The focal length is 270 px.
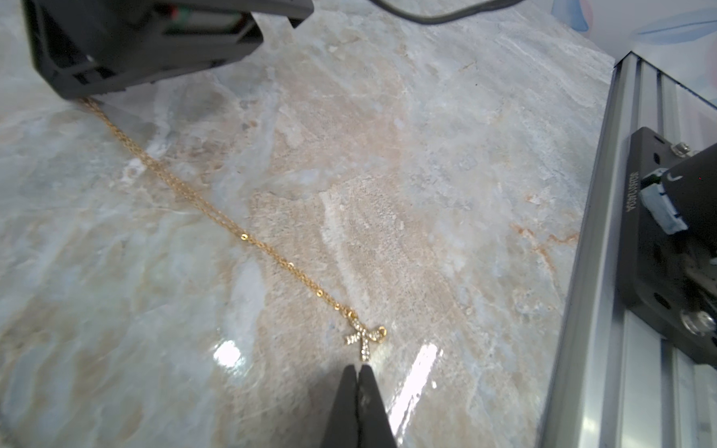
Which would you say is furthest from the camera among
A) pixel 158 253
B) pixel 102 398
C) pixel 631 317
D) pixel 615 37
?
pixel 615 37

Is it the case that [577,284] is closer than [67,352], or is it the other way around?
[67,352]

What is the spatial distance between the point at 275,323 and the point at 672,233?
0.839ft

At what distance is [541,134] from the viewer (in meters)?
0.214

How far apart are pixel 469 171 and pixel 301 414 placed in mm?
151

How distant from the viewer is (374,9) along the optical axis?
0.232m

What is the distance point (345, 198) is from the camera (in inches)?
5.39

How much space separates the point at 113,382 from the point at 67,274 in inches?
1.54

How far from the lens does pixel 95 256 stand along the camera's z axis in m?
0.097

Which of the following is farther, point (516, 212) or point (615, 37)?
point (615, 37)

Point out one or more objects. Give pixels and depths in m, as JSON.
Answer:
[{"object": "black mounting plate", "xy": [646, 212], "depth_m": 0.186}]

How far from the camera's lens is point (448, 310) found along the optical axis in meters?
0.124

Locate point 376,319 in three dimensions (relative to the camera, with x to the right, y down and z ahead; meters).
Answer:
(0.008, 0.037, 0.114)

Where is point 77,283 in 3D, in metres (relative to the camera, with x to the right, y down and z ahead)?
(-0.096, 0.019, 0.092)

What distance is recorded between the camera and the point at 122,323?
9.1cm

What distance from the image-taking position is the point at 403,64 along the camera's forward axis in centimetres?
20.5

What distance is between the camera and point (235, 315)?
0.330 ft
